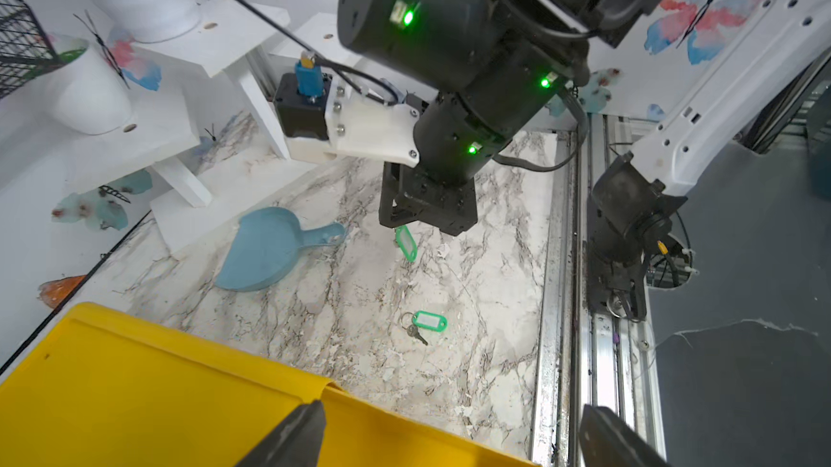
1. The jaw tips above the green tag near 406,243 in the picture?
no
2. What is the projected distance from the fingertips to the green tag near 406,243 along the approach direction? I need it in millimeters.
279
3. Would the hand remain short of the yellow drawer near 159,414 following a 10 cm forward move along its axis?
no
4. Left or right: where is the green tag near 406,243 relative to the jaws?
left
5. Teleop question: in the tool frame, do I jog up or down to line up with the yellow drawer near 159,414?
down
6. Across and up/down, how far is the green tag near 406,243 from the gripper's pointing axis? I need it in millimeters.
51 left / 96 down
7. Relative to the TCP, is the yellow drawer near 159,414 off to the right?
no
